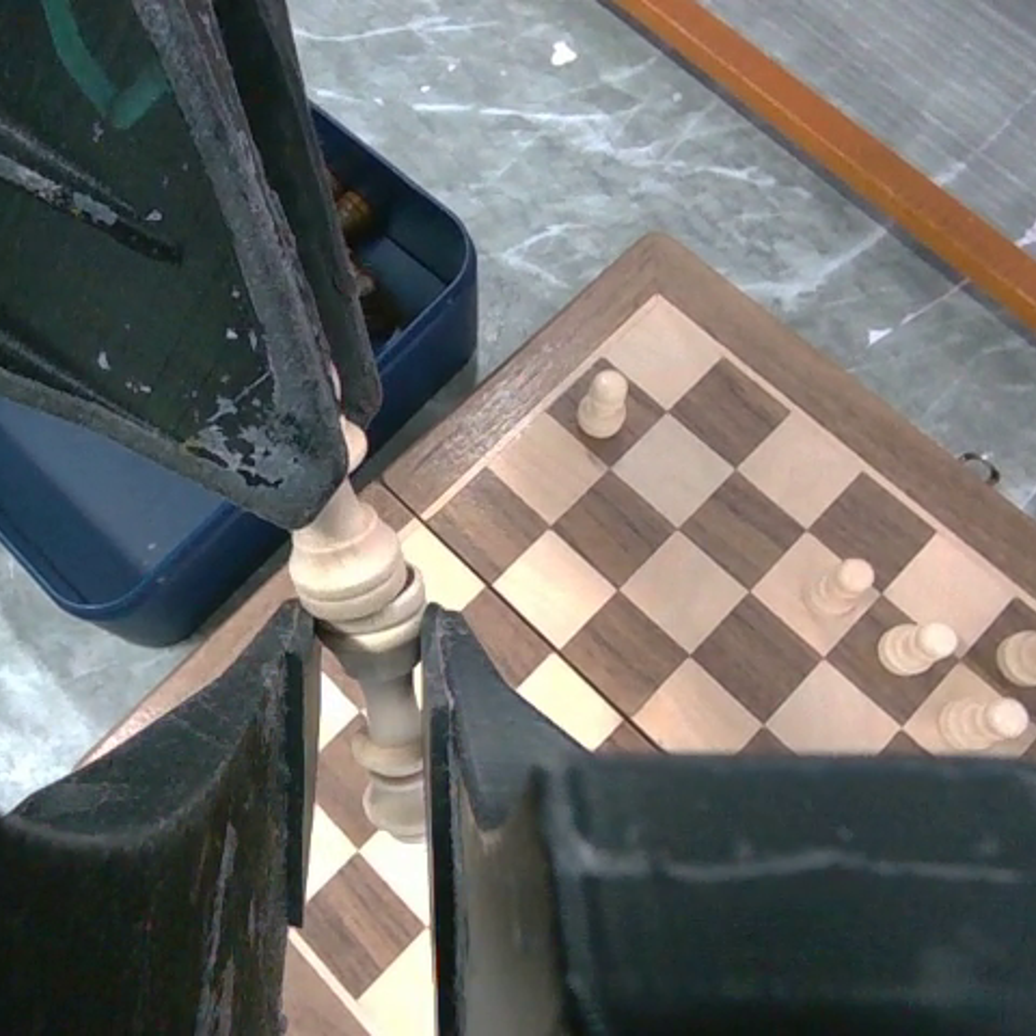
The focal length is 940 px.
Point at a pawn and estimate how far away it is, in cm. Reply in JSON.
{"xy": [914, 646], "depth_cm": 28.1}
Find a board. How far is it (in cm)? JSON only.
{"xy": [622, 551], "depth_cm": 31.4}
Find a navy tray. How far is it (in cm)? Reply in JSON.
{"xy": [5, 458], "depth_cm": 36.4}
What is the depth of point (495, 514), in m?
0.321
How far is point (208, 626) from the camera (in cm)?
33.2
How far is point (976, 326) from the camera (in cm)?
35.8
